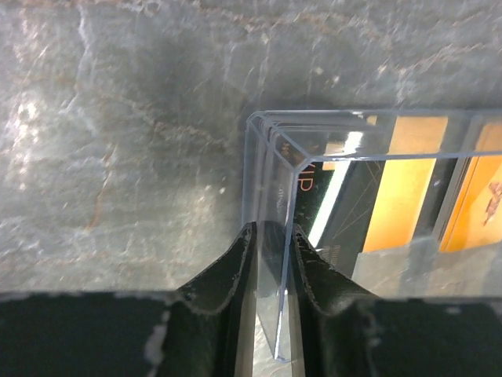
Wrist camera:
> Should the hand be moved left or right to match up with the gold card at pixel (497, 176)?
right
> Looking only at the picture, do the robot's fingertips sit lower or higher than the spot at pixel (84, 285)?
higher
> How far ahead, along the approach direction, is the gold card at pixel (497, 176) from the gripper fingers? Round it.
around 8 cm
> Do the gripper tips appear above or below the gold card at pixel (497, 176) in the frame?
below
